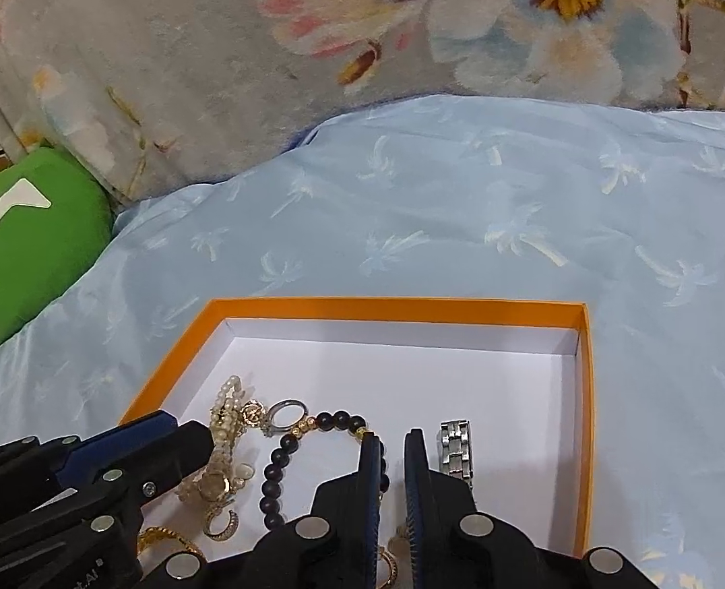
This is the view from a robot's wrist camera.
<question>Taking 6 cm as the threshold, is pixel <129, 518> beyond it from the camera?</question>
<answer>yep</answer>
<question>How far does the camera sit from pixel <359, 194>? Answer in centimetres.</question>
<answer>31.8</answer>
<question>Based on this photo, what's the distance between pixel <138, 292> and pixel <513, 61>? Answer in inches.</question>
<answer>15.2</answer>
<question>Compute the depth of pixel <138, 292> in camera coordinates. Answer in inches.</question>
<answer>13.5</answer>
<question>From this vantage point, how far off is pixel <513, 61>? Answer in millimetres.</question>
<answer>303</answer>
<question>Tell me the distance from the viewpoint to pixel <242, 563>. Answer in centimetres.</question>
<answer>6.8</answer>
